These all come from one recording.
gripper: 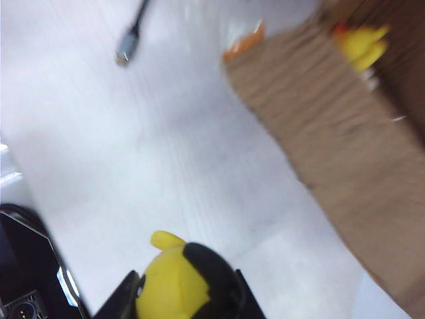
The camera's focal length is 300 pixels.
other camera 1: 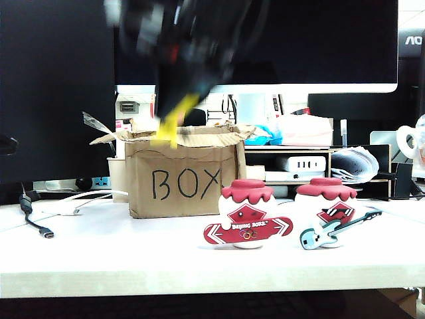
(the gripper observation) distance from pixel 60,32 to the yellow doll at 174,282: 24.6 centimeters
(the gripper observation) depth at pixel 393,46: 24.7 centimeters
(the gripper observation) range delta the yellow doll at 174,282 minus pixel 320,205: -6.8 centimeters
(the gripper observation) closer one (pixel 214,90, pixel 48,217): Pixel 48,217
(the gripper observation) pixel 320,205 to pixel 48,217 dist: 19.3 centimeters
